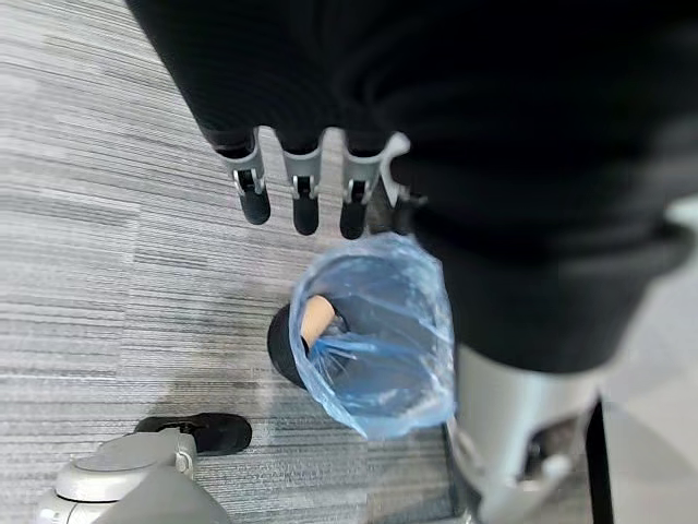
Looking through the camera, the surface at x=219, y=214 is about 61.0 centimeters away.
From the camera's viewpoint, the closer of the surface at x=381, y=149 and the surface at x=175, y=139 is the surface at x=381, y=149.
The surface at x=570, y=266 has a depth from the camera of 4.9 centimeters.
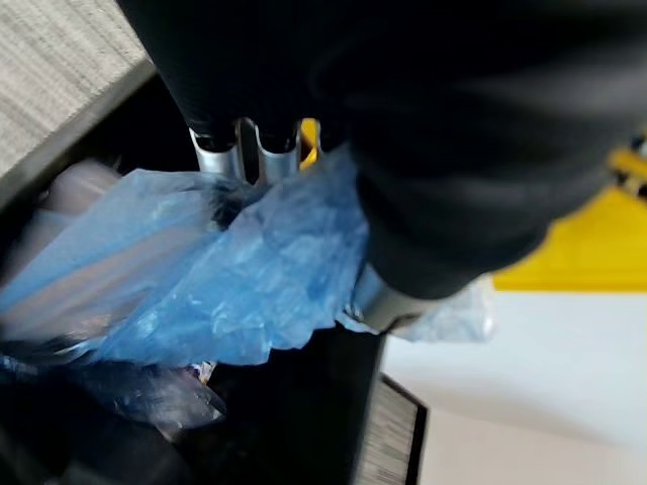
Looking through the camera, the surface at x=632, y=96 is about 3.7 centimeters away.
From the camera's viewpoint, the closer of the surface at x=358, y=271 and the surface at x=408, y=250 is the surface at x=408, y=250.
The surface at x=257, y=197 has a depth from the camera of 11.9 centimeters.
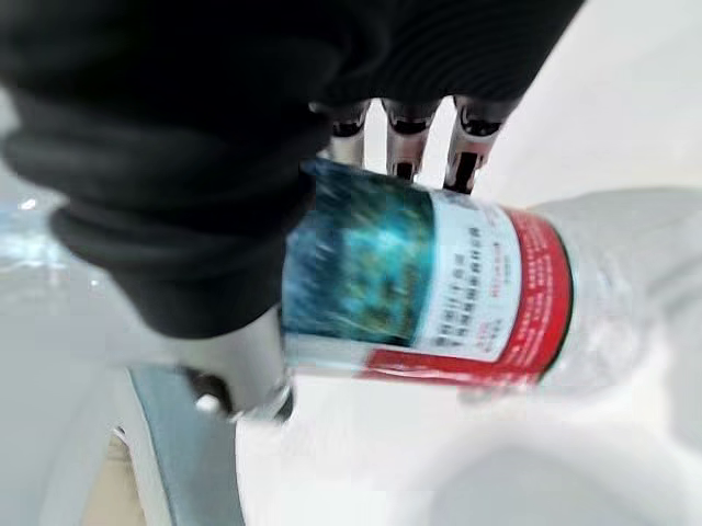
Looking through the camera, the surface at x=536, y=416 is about 13.9 centimeters away.
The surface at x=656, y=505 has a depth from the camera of 10.1 centimeters.
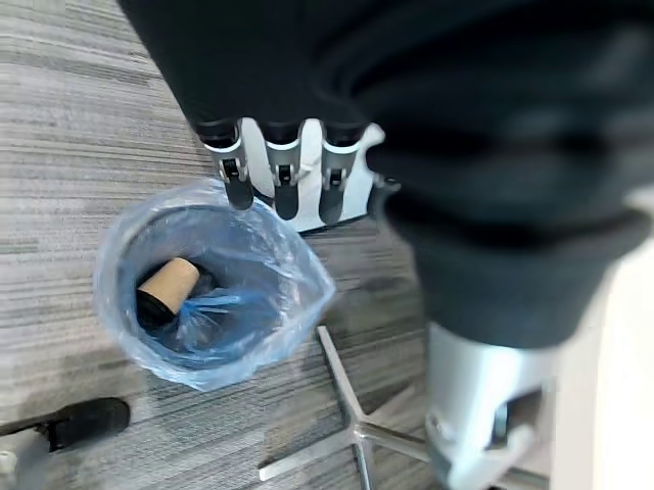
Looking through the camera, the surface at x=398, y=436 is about 54.7 centimeters away.
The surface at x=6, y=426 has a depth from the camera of 43.8 centimeters.
